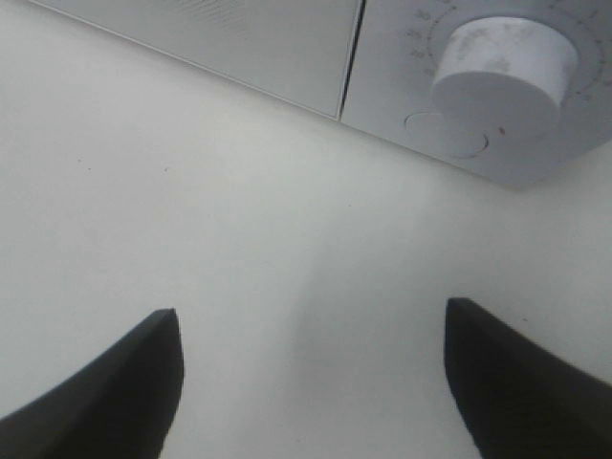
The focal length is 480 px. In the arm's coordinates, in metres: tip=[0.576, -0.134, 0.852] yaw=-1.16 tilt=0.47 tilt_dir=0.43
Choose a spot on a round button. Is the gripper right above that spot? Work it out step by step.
Round button: pixel (434, 136)
Spot straight below the gripper: (303, 300)
Offset right in the picture ≈ 0.057 m
Offset up in the picture ≈ 0.072 m
Picture right, in the arm's axes = (cos(yaw), sin(yaw)) = (cos(-1.16), sin(-1.16)) = (0.399, -0.917)
Picture up, in the arm's axes = (-sin(yaw), cos(yaw)) = (0.917, 0.399)
Move = offset right * picture right + offset up * picture up = 0.057 * (0.399, -0.917) + 0.072 * (0.917, 0.399) = (0.089, -0.024) m
New position = tip + move = (0.576, -0.134) + (0.089, -0.024) = (0.665, -0.158) m
Distance to move = sqrt(0.089^2 + (-0.024)^2) = 0.092 m
Lined up (within 0.02 m)? 0.092 >= 0.02, so no
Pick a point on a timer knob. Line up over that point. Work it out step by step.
Timer knob: pixel (502, 80)
Spot straight below the gripper: (303, 300)
Offset right in the picture ≈ 0.050 m
Offset up in the picture ≈ 0.065 m
Picture right, in the arm's axes = (cos(yaw), sin(yaw)) = (cos(-1.16), sin(-1.16)) = (0.399, -0.917)
Picture up, in the arm's axes = (-sin(yaw), cos(yaw)) = (0.917, 0.399)
Move = offset right * picture right + offset up * picture up = 0.050 * (0.399, -0.917) + 0.065 * (0.917, 0.399) = (0.080, -0.020) m
New position = tip + move = (0.576, -0.134) + (0.080, -0.020) = (0.656, -0.154) m
Distance to move = sqrt(0.080^2 + (-0.020)^2) = 0.082 m
Lined up before moving (within 0.02 m)? 0.082 >= 0.02, so no
